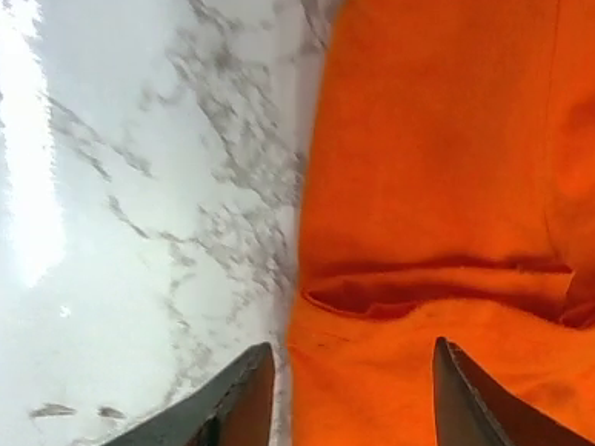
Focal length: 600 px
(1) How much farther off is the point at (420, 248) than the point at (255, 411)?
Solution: It's 8.3 centimetres farther away.
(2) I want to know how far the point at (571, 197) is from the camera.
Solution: I'd estimate 20.8 centimetres.
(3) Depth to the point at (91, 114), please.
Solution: 18.1 centimetres from the camera.
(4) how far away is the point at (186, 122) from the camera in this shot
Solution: About 18.6 centimetres from the camera.
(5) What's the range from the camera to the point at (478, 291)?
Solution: It's about 20.7 centimetres away.
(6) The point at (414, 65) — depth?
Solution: Looks like 17.5 centimetres.
